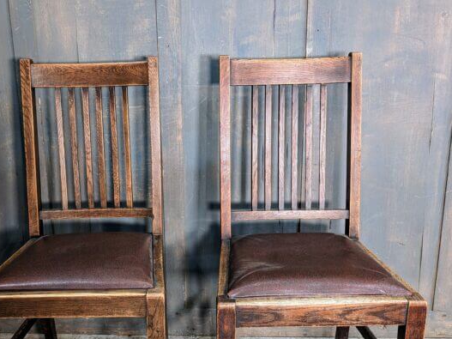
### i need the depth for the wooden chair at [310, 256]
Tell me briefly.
Somewhere near 2.02 m.

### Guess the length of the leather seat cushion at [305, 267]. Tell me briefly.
Roughly 0.43 m at its longest.

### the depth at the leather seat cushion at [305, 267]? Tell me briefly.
1.95 m, roughly.

